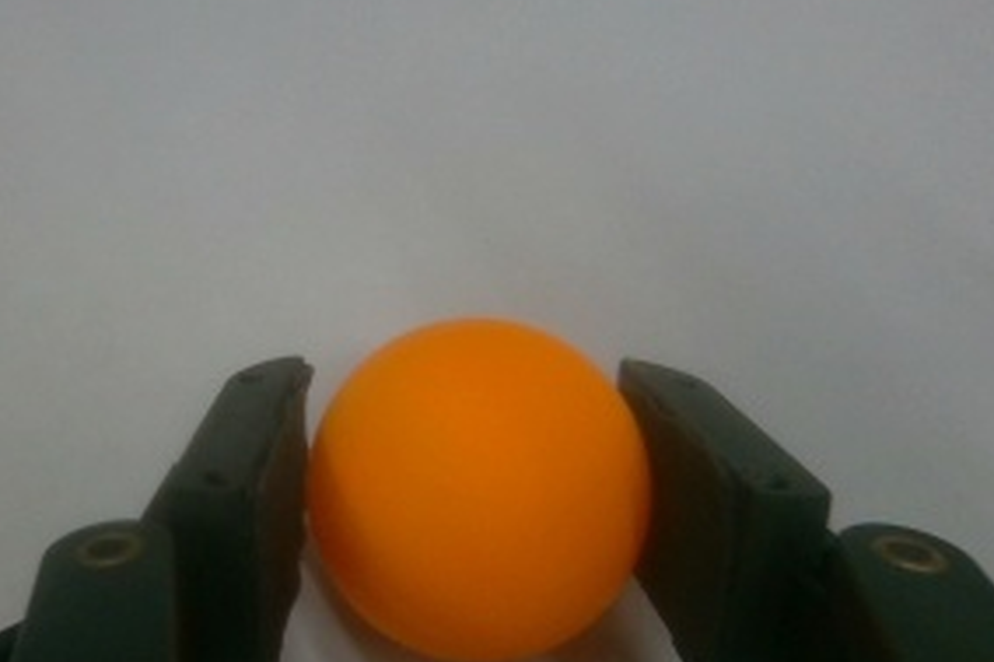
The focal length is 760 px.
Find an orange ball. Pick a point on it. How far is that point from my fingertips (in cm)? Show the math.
Where the fingertips would meet: pixel (450, 408), depth ≈ 11.2 cm
Orange ball: pixel (477, 495), depth ≈ 7.4 cm
Forward = object depth − fingertip depth = 7.4 − 11.2 = -3.8 cm
Right of the fingertips ≈ 0.0 cm
Down from the fingertips ≈ 0.6 cm
Total distance = √(forward² + right² + down²) = √((-3.8)² + 0.0² + 0.6²) = 3.8 cm
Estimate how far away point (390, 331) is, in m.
0.13
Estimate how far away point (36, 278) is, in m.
0.14
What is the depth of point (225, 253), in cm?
13.7
